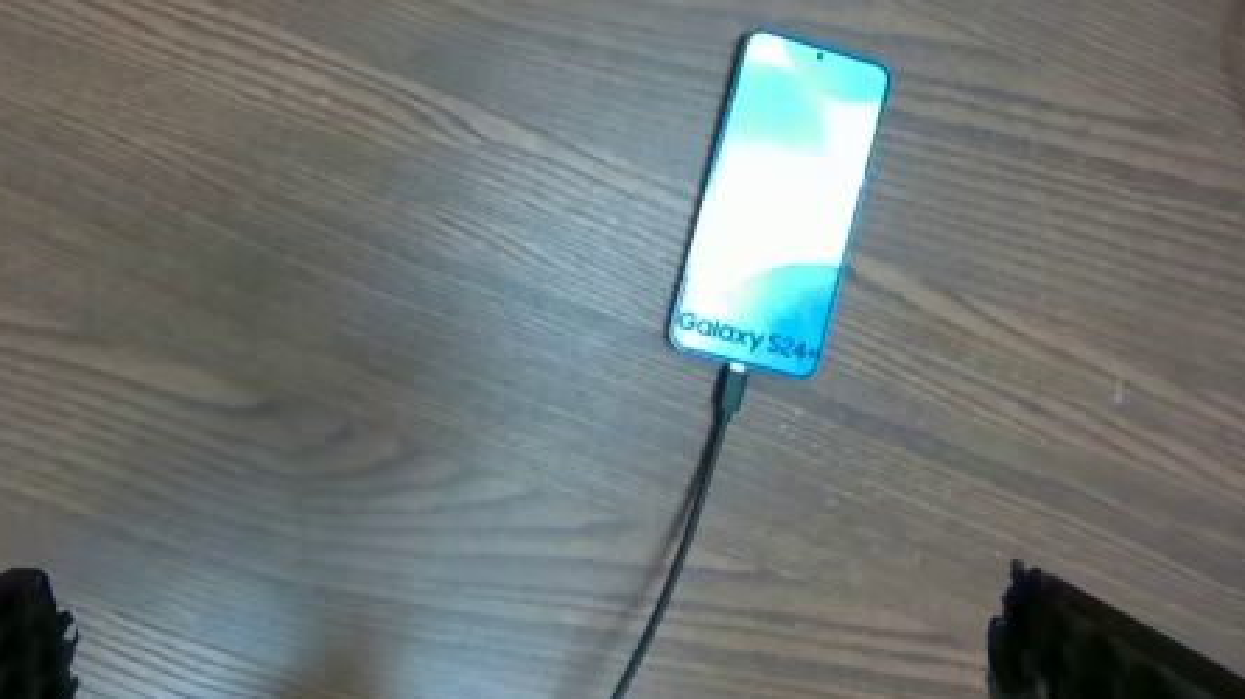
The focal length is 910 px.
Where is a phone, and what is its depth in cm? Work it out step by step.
Pixel: (804, 93)
Edge pixels: (739, 362), (820, 48)
Size in the image = sqrt((820 - 739)**2 + (362 - 48)**2) = 324 px
Real size ~ 15.4 cm
Distance = focal length * real size / size in the image = 910 * 15.4 / 324 = 43.3 cm
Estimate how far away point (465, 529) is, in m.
0.433
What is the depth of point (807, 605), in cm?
45.0
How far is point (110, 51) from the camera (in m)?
0.411
